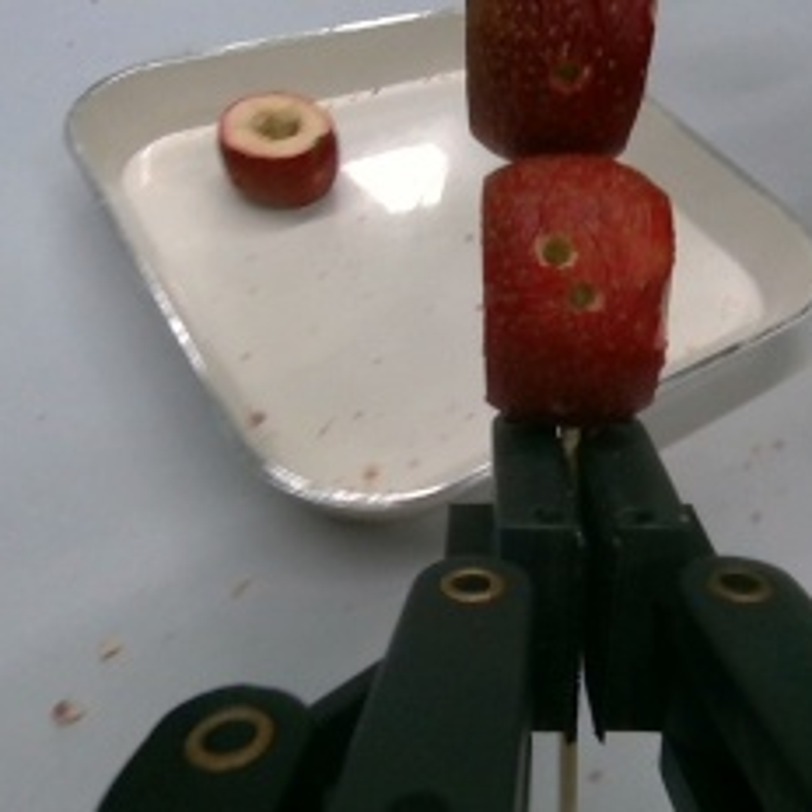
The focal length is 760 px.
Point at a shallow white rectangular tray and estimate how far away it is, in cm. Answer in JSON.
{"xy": [320, 299], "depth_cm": 17.6}
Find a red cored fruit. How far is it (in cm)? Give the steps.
Pixel: (278, 138)
Edge pixels: (222, 148), (337, 148)
Size in pixels = 337 − 222 = 115 px
Actual size ≈ 2.7 cm
Depth = focal length × actual size / size in pixels = 760 × 2.7 / 115 = 17.8 cm
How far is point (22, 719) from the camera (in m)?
0.118
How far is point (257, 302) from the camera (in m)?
0.173
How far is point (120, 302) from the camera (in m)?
0.172
